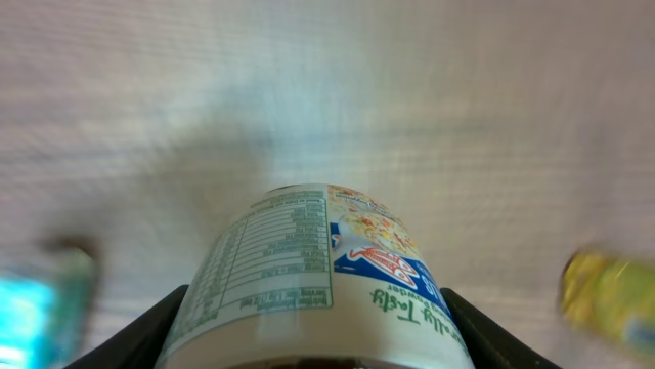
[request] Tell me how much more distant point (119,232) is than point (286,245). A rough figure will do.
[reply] ~0.09 m.
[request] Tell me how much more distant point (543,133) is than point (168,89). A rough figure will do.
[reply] ~0.05 m.
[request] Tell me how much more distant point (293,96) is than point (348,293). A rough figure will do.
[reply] ~0.12 m.
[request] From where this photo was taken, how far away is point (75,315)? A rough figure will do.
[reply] ~0.16 m.
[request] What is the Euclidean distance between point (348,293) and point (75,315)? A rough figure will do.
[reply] ~0.17 m.
